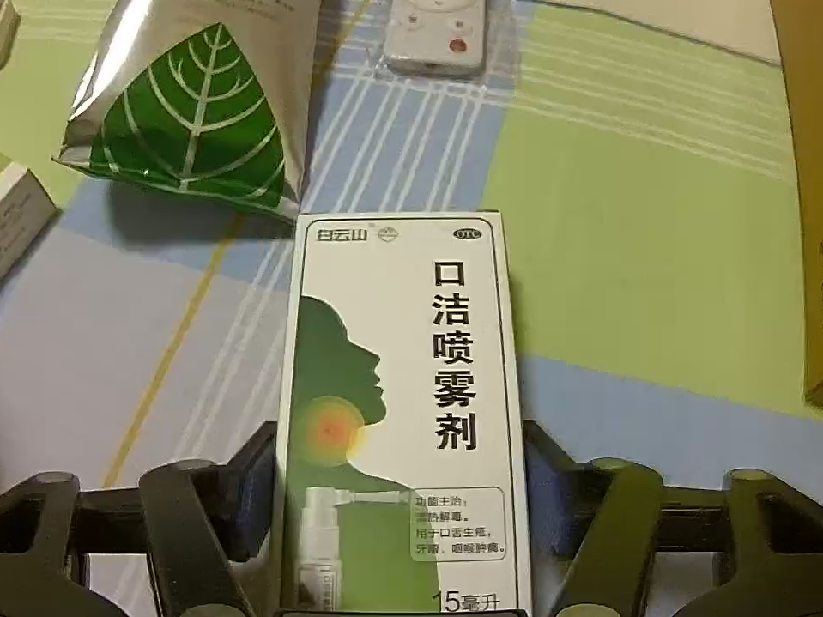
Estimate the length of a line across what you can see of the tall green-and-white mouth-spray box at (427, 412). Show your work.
Physical size ≈ 5.0 cm
Edge pixels: (280, 415), (520, 411)
Apparent size = √((520 - 280)² + (415 - 411)²) = 240 px
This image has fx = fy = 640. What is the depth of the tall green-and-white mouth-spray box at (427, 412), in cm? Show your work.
Depth = focal length · physical size / apparent size = 640 · 5.0 / 240 = 13.3 cm
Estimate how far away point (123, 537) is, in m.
0.082
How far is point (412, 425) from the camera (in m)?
0.128
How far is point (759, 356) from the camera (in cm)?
17.7
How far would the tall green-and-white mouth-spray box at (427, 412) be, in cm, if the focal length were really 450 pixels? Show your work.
Depth = focal length · physical size / apparent size = 450 · 5.0 / 240 = 9.4 cm
